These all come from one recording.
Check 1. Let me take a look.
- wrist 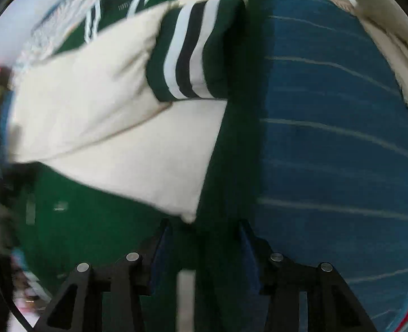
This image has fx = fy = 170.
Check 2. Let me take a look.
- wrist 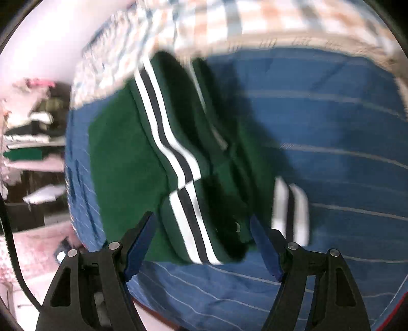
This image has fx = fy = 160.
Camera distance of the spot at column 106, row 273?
48 millimetres
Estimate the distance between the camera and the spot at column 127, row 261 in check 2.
62 millimetres
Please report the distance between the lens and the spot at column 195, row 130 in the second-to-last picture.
117 millimetres
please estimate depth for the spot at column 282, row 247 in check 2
70 millimetres
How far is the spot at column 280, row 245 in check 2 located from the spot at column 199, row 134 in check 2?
109 millimetres
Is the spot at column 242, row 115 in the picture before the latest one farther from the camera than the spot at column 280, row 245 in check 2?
yep
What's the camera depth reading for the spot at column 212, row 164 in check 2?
136 millimetres
